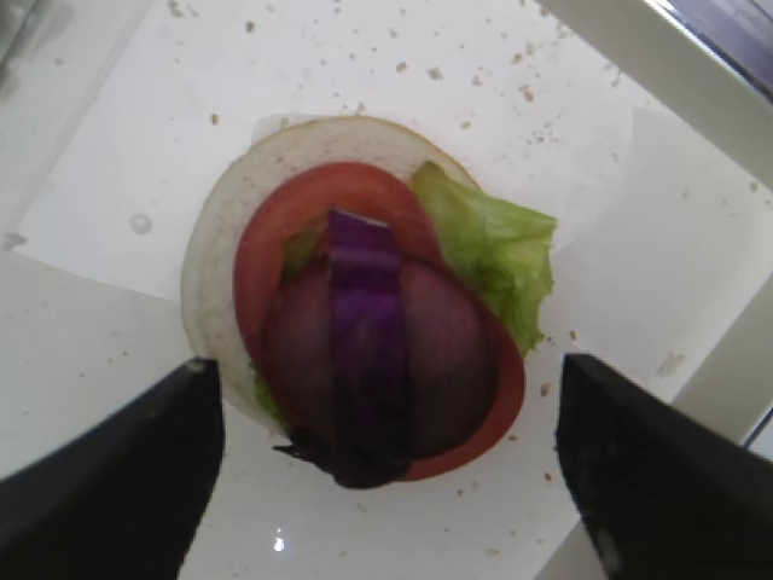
the darker round meat patty near x=448, y=352 lateral side vs the fingertips: right
forward distance from the fingertips along the gripper's axis to the tomato slice near x=290, y=218 (mm): 41
the tomato slice near x=290, y=218 height off gripper centerline, wrist view (mm; use signs: + is down): -26
TCP to the darker round meat patty near x=448, y=352 along tool axis (mm): 19
